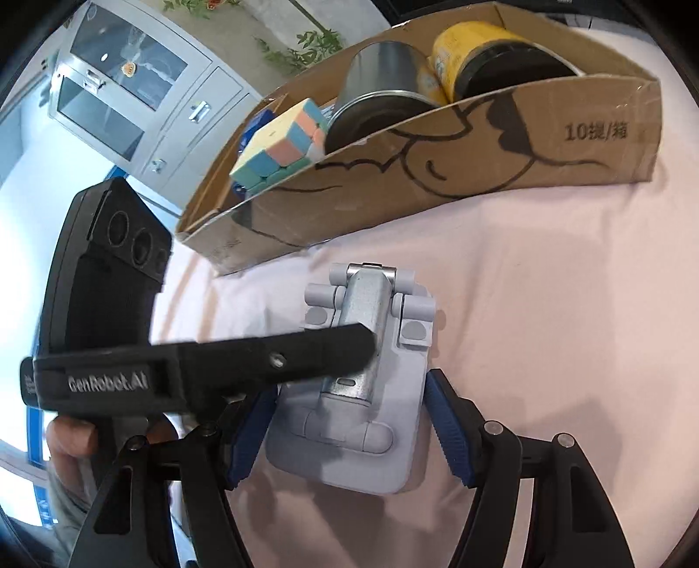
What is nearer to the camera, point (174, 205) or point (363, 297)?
point (363, 297)

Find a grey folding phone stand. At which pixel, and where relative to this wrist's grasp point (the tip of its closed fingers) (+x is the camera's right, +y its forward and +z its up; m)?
(371, 446), offset (0.007, -0.038, -0.019)

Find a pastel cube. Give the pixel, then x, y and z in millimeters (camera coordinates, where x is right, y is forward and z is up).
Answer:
[280,144], at (-47, 153, 102)

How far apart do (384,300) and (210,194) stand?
0.30m

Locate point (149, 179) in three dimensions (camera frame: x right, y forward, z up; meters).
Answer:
(-1.069, 1.034, 0.634)

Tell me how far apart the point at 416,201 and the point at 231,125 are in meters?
1.01

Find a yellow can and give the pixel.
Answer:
(503, 53)

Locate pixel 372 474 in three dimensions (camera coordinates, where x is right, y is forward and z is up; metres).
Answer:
(0.008, 0.089, -0.068)

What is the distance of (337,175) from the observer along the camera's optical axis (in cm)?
15.1

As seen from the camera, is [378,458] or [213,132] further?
[213,132]

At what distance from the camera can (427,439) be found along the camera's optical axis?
0.357 feet

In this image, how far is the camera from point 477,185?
0.14 m

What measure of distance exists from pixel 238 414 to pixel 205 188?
324 millimetres

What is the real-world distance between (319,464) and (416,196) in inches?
6.19

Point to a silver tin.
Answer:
[380,88]

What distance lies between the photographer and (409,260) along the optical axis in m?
0.16

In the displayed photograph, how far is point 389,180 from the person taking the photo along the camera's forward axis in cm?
15.1

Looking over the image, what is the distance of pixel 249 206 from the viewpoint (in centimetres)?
17.7

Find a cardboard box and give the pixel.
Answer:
[481,144]

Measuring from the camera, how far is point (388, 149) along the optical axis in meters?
0.13

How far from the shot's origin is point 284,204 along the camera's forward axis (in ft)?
0.57

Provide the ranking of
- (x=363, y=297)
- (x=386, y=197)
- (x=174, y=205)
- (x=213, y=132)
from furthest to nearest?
(x=174, y=205) → (x=213, y=132) → (x=386, y=197) → (x=363, y=297)
